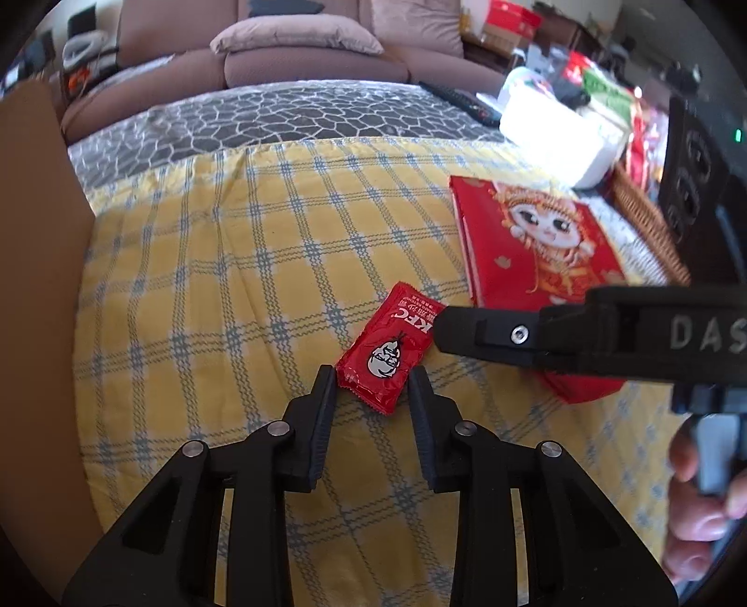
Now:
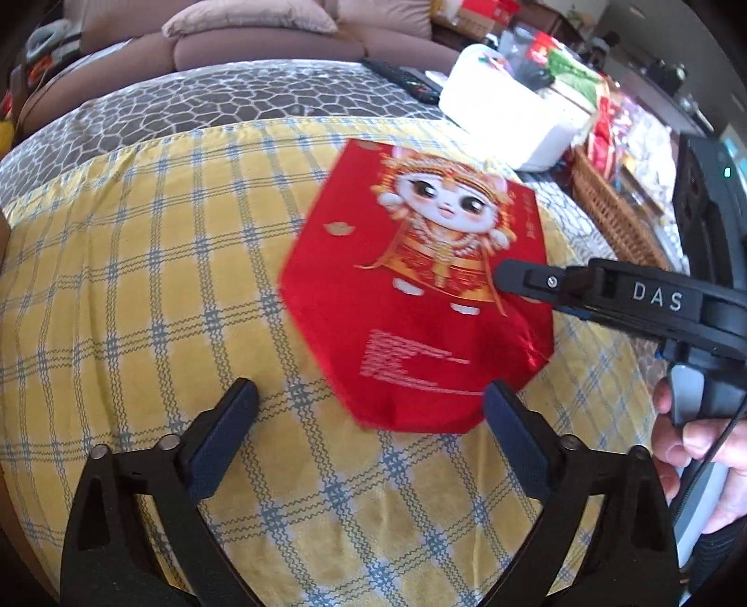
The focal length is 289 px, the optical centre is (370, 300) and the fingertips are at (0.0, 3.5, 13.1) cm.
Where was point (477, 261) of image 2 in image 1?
[582, 268]
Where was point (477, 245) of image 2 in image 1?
[577, 257]
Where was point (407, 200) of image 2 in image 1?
[525, 229]
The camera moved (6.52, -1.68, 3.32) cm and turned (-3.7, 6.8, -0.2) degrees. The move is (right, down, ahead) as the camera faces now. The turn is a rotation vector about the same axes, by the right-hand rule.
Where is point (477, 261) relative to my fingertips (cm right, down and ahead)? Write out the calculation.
In image 1: (582, 268)
Lens distortion: too large to triangulate
Depth ≈ 15.4 cm
Right of the camera ≈ 6.0 cm
Down from the camera ≈ -2.2 cm
Offset = (right, down, depth) - fingertips = (6.0, -2.2, 15.4) - (0.0, 3.5, 13.1) = (6.0, -5.7, 2.3) cm
Would closing now pinch that exact spot? no
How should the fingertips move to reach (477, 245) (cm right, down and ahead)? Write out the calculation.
In image 1: (577, 257)
Lens distortion: too large to triangulate
Depth ≈ 15.9 cm
Right of the camera ≈ 6.2 cm
Down from the camera ≈ -3.2 cm
Offset = (right, down, depth) - fingertips = (6.2, -3.2, 15.9) - (0.0, 3.5, 13.1) = (6.2, -6.7, 2.8) cm
Would closing now pinch that exact spot? no
